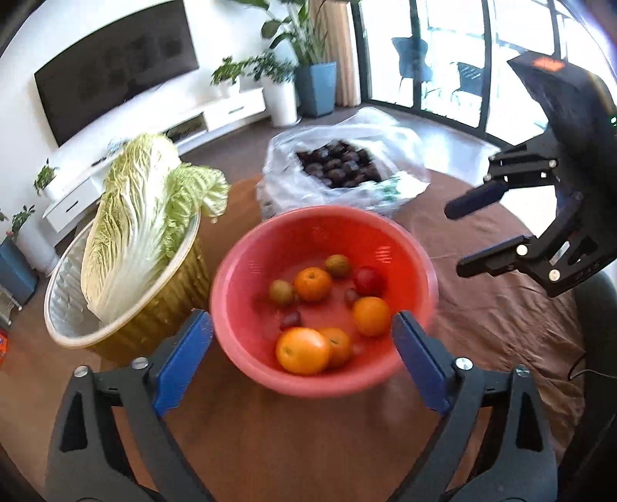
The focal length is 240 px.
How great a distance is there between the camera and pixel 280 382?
14.3 centimetres

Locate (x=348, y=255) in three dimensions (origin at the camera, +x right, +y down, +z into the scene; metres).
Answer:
(0.053, 0.009, 0.267)

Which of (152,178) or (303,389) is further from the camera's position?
(152,178)

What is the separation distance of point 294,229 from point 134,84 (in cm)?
202.2

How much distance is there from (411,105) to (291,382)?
276.5 cm

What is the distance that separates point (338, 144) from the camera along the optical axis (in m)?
0.425

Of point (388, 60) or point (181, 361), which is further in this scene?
point (388, 60)

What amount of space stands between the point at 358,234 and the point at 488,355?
0.647ft

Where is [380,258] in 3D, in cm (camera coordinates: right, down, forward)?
(8.4, 1.1, 24.1)

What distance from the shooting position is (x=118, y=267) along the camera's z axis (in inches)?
6.89

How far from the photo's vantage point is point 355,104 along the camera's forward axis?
228.3 cm

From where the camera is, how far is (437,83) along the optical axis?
5.451 feet

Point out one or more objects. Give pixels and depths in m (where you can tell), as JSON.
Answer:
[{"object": "red round fruit", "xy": [368, 280], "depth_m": 0.229}, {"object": "wall television", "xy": [116, 69]}, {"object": "brown tablecloth", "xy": [501, 316]}, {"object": "clear plastic bag", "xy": [285, 181]}, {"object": "napa cabbage", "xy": [135, 223], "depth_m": 0.179}, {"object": "gold-sided foil tub", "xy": [154, 320], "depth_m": 0.178}]

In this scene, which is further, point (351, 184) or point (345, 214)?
point (351, 184)

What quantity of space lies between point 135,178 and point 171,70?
1.976m

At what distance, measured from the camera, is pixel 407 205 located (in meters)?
0.335

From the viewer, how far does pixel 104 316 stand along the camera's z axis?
174 mm

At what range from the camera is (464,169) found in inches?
48.69
